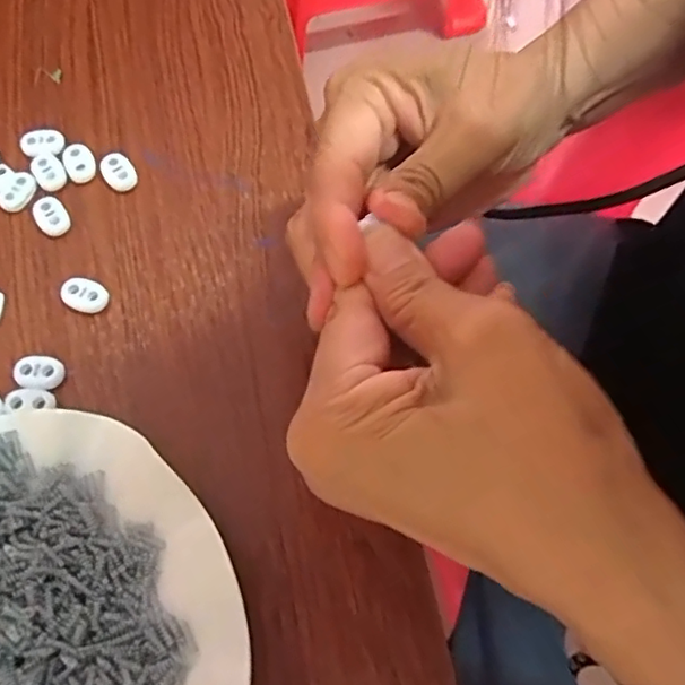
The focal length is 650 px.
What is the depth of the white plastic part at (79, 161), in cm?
33.9
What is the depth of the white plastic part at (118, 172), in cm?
33.5
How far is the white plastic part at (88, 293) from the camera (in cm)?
31.1
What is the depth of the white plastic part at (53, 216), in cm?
32.8
